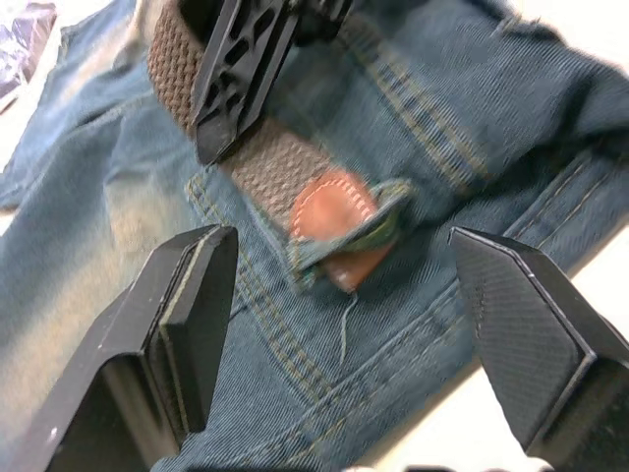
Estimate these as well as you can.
(1) Now determine: point x=162, y=431 or point x=366, y=152, which is farther from the camera?
Solution: point x=366, y=152
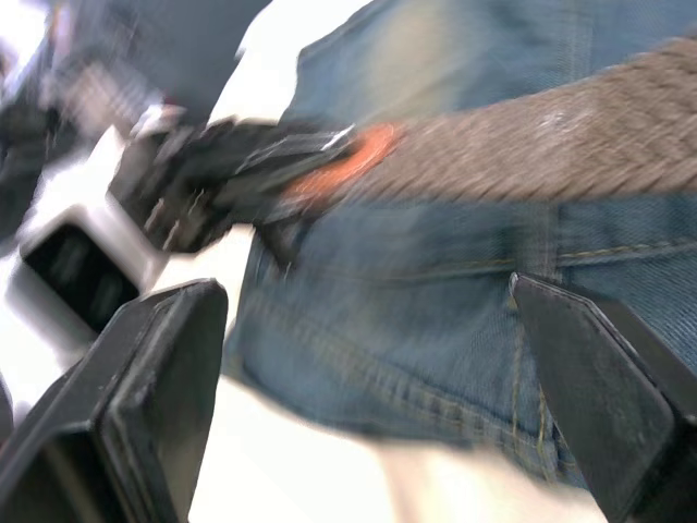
(2) Now determine: point x=344, y=98 or point x=680, y=327, which is farther from the camera?
Solution: point x=344, y=98
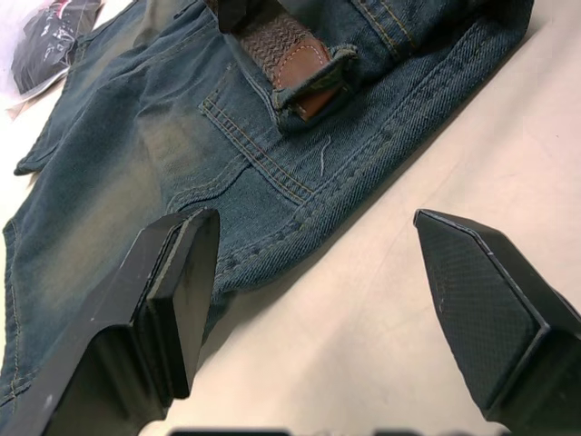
(3) Now determine: point x=482, y=267 or point x=162, y=83, which is farther from the camera?
Solution: point x=162, y=83
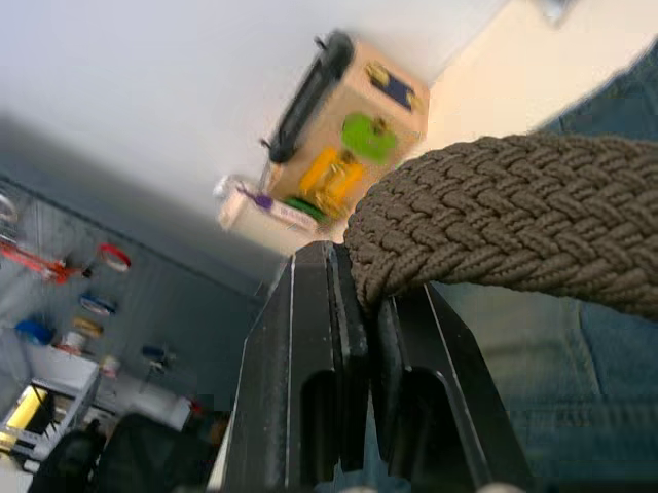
(4) Now determine: point x=491, y=148 or point x=540, y=20, which is farther from the camera?
Solution: point x=540, y=20
